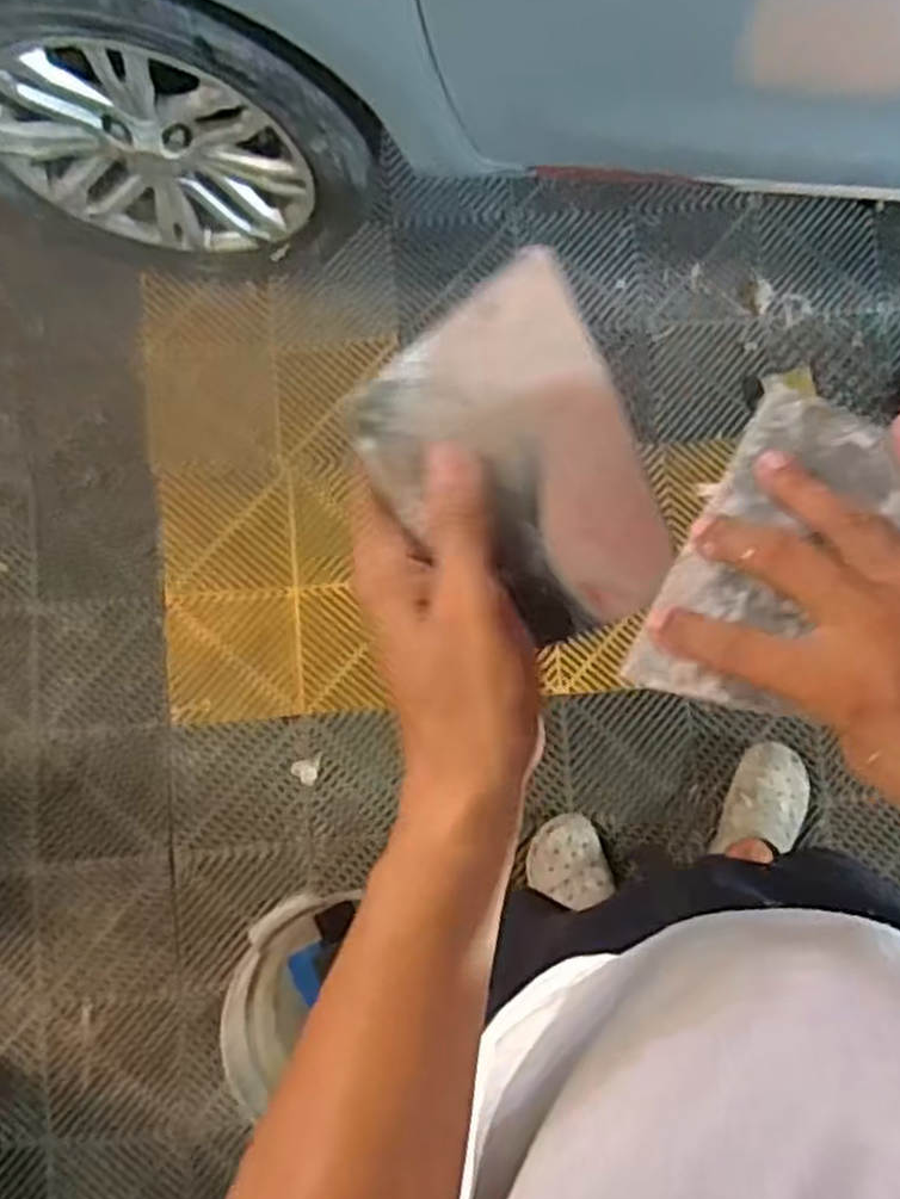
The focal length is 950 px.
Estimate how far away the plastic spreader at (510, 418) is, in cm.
37.5
